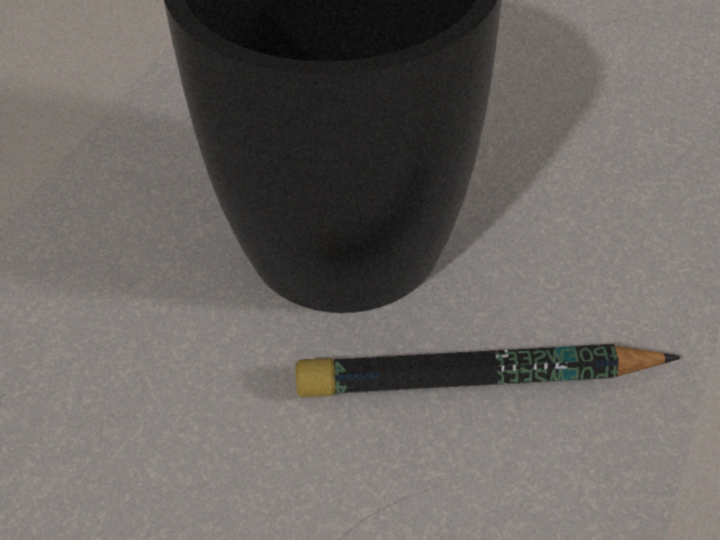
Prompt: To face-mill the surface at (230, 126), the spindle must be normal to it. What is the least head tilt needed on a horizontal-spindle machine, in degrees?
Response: 1

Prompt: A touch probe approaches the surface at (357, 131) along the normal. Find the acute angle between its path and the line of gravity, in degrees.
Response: 89

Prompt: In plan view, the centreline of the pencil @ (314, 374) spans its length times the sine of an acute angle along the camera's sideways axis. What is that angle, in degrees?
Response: 88

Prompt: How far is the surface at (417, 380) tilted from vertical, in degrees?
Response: 30

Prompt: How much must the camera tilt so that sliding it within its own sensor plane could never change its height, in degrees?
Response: 40

